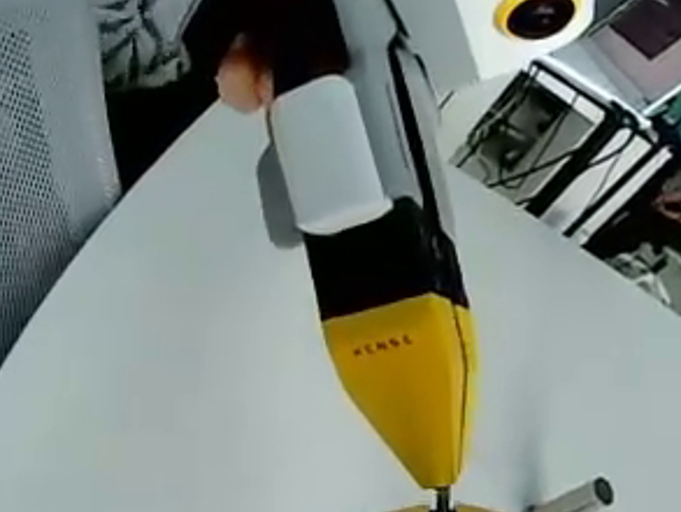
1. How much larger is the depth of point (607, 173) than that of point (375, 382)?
177.8 centimeters
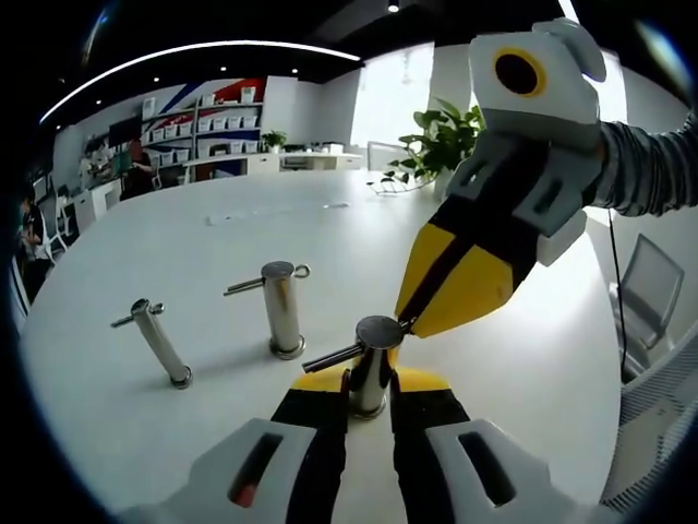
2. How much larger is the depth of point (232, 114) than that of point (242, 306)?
327.7 centimeters
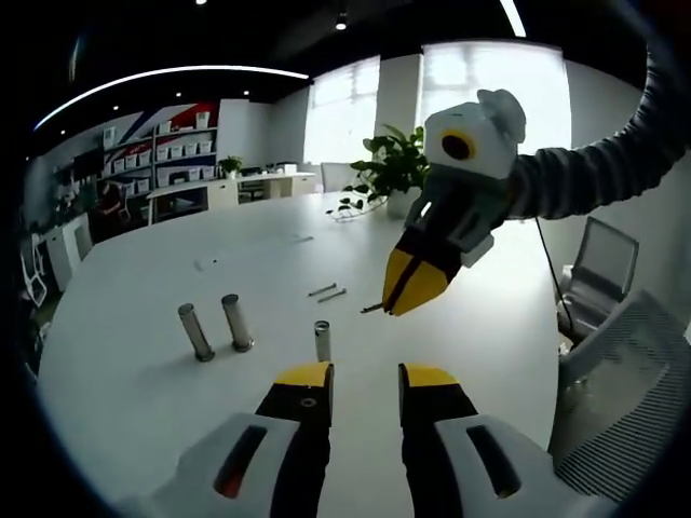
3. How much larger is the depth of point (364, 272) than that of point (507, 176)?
28.1 centimeters
